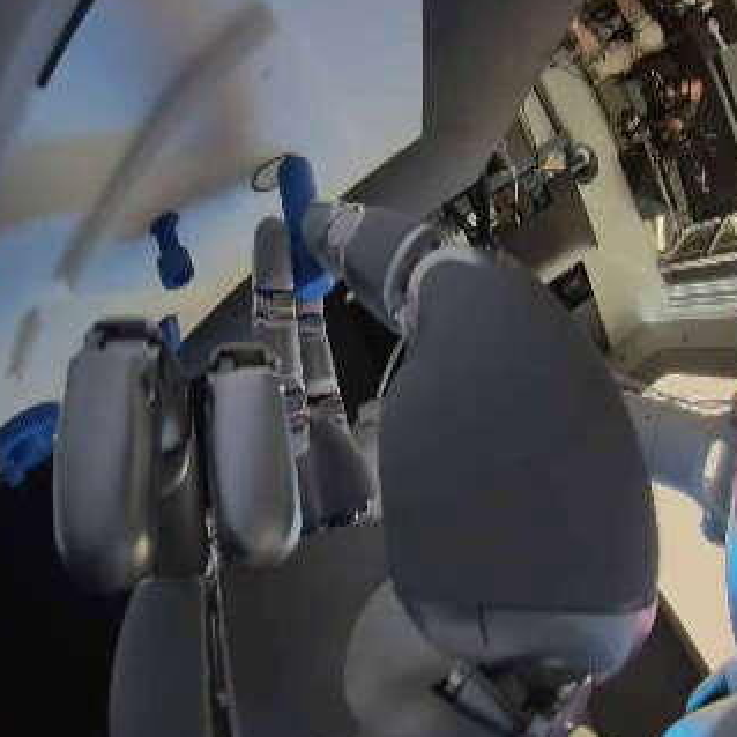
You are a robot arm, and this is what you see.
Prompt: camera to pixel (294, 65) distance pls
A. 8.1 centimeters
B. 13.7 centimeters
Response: A

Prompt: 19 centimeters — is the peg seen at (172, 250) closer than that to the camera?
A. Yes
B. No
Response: A

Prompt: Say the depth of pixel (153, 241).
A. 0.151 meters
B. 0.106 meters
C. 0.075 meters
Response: B

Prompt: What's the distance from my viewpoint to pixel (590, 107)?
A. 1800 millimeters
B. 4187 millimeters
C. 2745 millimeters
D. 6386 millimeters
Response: A

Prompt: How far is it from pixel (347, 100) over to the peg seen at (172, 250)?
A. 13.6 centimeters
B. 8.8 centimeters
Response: B

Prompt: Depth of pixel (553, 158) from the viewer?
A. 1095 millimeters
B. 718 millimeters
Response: A

